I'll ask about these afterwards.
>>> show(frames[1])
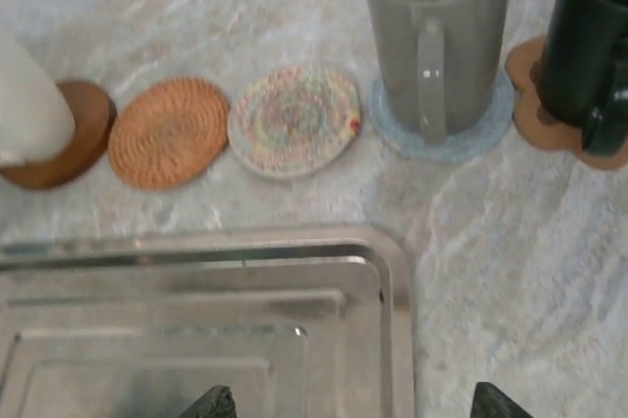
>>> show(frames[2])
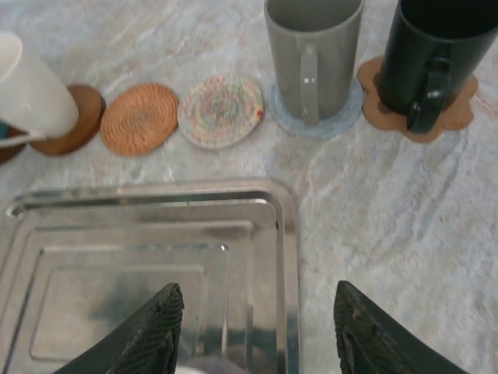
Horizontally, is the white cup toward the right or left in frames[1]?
left
